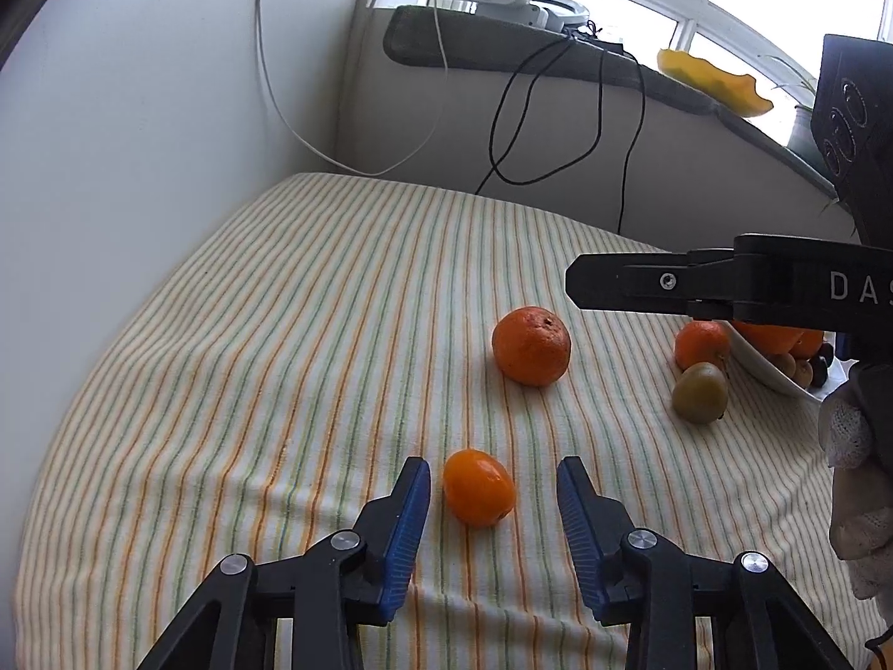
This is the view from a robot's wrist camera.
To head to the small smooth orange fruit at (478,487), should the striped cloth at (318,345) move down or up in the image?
down
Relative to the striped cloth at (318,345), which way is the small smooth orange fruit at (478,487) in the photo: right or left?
right
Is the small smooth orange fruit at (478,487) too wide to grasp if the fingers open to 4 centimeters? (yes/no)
no
